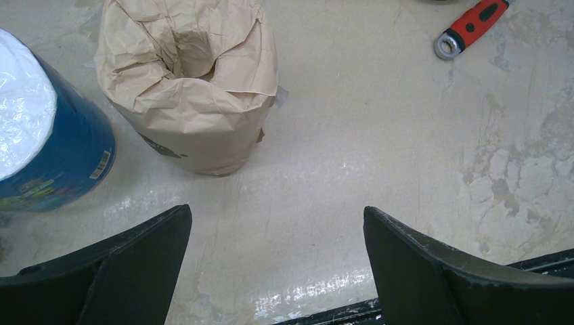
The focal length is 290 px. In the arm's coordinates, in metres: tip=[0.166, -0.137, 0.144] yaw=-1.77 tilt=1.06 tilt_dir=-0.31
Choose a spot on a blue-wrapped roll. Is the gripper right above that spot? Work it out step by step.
Blue-wrapped roll: pixel (47, 142)
Spot straight below the gripper: (253, 218)
Gap right in the image ~ -0.128 m
Gap up in the image ~ 0.039 m
Image right, in the arm's axes = (cos(yaw), sin(yaw)) = (cos(-1.77), sin(-1.77)) = (-0.198, -0.980)
Image up, in the arm's axes = (-sin(yaw), cos(yaw)) = (0.980, -0.198)
Move = gap right * image right + gap up * image up = -0.128 * (-0.198, -0.980) + 0.039 * (0.980, -0.198) = (0.064, 0.118) m
New position = tip + move = (0.166, -0.137) + (0.064, 0.118) = (0.230, -0.019) m
Length of the move = sqrt(0.064**2 + 0.118**2) = 0.134 m
Lined up (within 0.02 m)? 0.134 >= 0.02, so no
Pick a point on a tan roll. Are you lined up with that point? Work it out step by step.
Tan roll: pixel (189, 81)
Spot straight below the gripper: (253, 218)
Gap right in the image ~ -0.048 m
Gap up in the image ~ 0.070 m
Image right, in the arm's axes = (cos(yaw), sin(yaw)) = (cos(-1.77), sin(-1.77)) = (-0.198, -0.980)
Image up, in the arm's axes = (-sin(yaw), cos(yaw)) = (0.980, -0.198)
Move = gap right * image right + gap up * image up = -0.048 * (-0.198, -0.980) + 0.070 * (0.980, -0.198) = (0.078, 0.033) m
New position = tip + move = (0.166, -0.137) + (0.078, 0.033) = (0.244, -0.104) m
Length of the move = sqrt(0.078**2 + 0.033**2) = 0.085 m
Lined up (within 0.02 m)? 0.085 >= 0.02, so no
